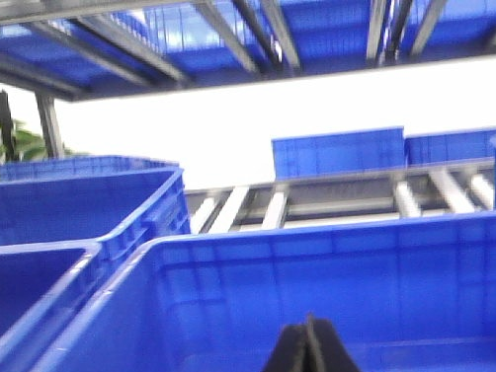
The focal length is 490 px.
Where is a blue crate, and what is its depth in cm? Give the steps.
Position in the image: (370, 150)
Endpoints: (274, 159), (402, 147)
Span in pixels = sqrt((402 - 274)^2 + (159 - 147)^2) = 129 px
True span: about 41.3 cm
Distance from the camera = focal length * true span / span in pixels = 490 * 41.3 / 129 = 156.9 cm
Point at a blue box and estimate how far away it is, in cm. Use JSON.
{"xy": [38, 285], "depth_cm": 58.5}
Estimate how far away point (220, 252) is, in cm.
55.1
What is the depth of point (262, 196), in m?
1.228
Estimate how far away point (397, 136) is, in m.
1.549
